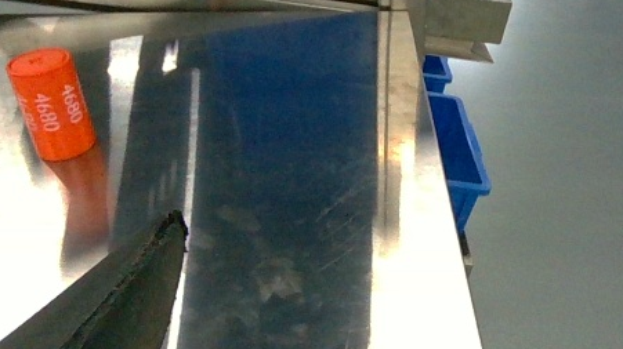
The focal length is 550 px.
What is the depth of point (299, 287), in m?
0.344
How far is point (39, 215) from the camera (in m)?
0.398
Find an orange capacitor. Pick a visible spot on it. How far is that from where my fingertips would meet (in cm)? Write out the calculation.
Where the fingertips would meet: at (403, 228), depth ≈ 10.1 cm
Orange capacitor: at (44, 77), depth ≈ 42.1 cm
Ahead = object depth − fingertip depth = 42.1 − 10.1 = 32.0 cm
Right of the fingertips ≈ -24.5 cm
Down from the fingertips ≈ -4.3 cm
Total distance = √(ahead² + right² + down²) = √(32.0² + (-24.5)² + (-4.3)²) = 40.5 cm
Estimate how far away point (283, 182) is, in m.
0.435
